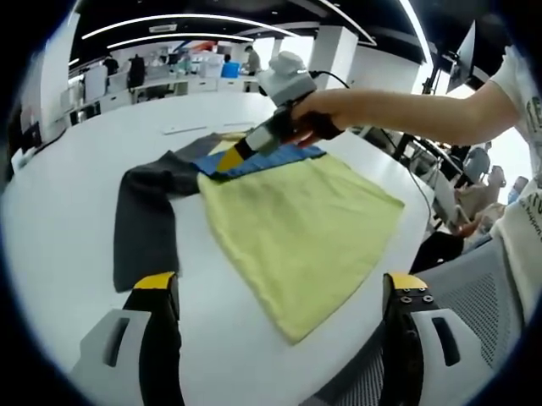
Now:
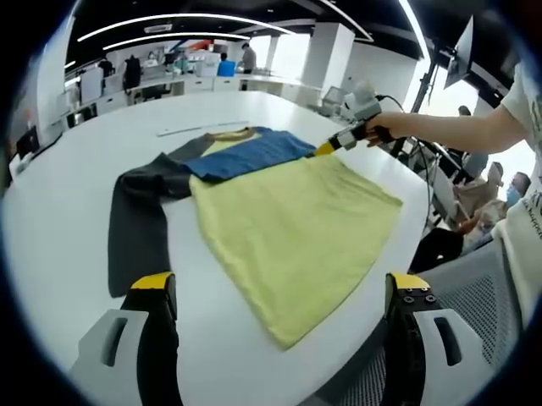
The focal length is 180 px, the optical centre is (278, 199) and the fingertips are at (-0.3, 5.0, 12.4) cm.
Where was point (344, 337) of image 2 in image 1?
[349, 332]
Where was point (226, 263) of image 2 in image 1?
[235, 259]
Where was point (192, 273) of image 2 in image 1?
[201, 268]
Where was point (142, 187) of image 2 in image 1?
[150, 183]
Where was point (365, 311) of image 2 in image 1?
[369, 308]
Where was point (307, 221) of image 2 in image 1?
[314, 219]
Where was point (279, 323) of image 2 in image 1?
[287, 318]
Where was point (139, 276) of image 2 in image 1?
[142, 276]
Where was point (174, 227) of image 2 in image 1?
[183, 222]
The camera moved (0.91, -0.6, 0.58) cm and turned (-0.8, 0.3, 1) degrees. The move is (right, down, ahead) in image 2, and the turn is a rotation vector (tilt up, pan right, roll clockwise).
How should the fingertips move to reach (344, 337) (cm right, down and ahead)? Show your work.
Match in image 1: (349, 332)
Lens distortion: too large to triangulate
Depth ≈ 13.8 cm
Right of the camera ≈ 6.9 cm
Down from the camera ≈ 14.4 cm
Offset = (right, down, depth) - fingertips = (6.9, 14.4, 13.8) - (-0.3, 5.0, 12.4) = (7.2, 9.4, 1.4) cm
Would the fingertips close on that exact spot? no
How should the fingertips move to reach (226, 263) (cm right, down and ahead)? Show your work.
Match in image 1: (235, 259)
Lens distortion: small
Without the rotation = (235, 259) rotated by (0.8, -0.3, -1) degrees = (235, 257)
Parallax in x = 235 - 226 = 9 px, too small to triangulate
Depth ≈ 18.3 cm
Right of the camera ≈ -5.7 cm
Down from the camera ≈ 7.0 cm
Offset = (right, down, depth) - fingertips = (-5.7, 7.0, 18.3) - (-0.3, 5.0, 12.4) = (-5.4, 2.0, 5.9) cm
Would the fingertips close on that exact spot? no
